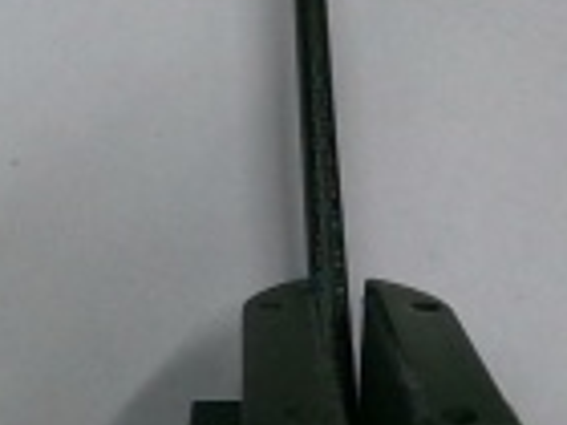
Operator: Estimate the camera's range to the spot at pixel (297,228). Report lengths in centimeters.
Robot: Close to 12.7 cm.
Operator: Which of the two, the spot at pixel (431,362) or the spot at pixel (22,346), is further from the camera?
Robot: The spot at pixel (22,346) is more distant.
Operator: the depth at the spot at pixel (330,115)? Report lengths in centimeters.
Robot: Roughly 13.3 cm from the viewpoint.
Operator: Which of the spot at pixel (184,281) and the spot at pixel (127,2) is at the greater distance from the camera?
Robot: I think the spot at pixel (127,2).
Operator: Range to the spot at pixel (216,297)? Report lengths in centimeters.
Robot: About 12.1 cm.
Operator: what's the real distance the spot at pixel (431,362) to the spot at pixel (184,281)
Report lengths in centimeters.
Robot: Somewhere around 4.8 cm.
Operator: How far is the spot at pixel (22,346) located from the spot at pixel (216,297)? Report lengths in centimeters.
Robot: Roughly 2.7 cm in a straight line.
